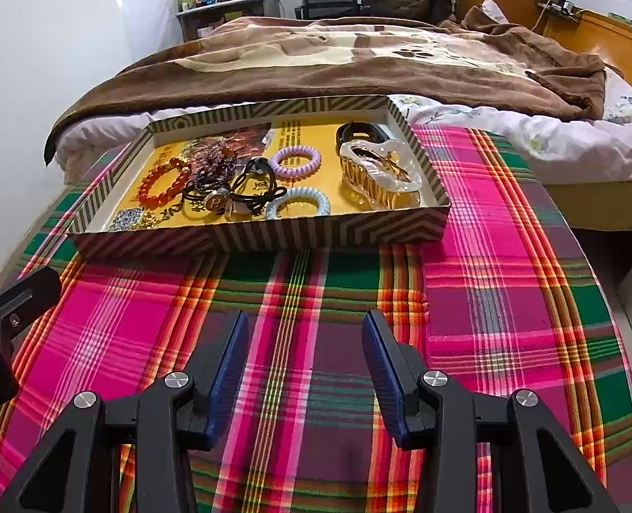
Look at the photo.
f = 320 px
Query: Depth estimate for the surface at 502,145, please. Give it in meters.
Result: Roughly 0.339 meters
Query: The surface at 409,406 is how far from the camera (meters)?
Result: Roughly 0.074 meters
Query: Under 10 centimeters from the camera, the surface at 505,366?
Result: No
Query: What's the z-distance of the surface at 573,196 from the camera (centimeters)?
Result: Roughly 54.1 centimeters
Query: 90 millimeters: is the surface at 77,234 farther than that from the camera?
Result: Yes
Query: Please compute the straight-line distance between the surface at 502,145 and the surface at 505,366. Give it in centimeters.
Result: Roughly 29.8 centimeters
